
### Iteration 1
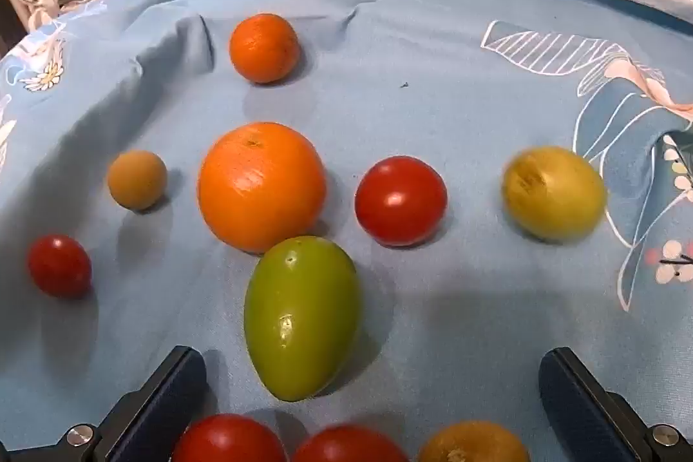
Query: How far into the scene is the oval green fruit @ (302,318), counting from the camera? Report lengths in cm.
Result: 9.5

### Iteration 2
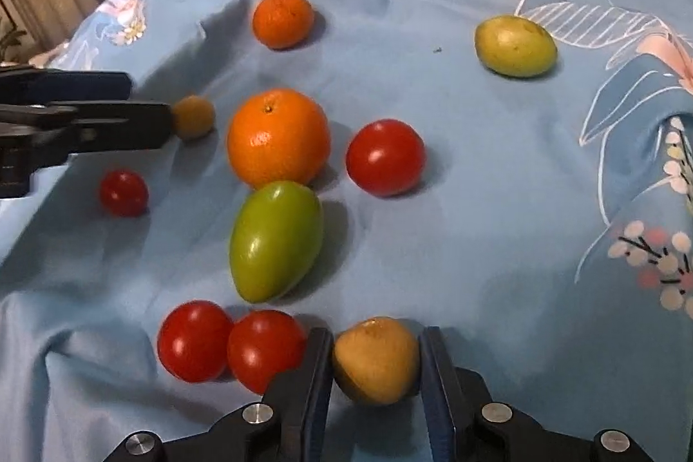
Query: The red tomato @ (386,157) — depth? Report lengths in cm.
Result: 15.1
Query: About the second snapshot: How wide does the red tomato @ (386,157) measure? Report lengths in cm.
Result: 3.2
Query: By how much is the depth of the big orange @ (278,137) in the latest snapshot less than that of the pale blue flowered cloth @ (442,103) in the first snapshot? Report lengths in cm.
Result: 5.7
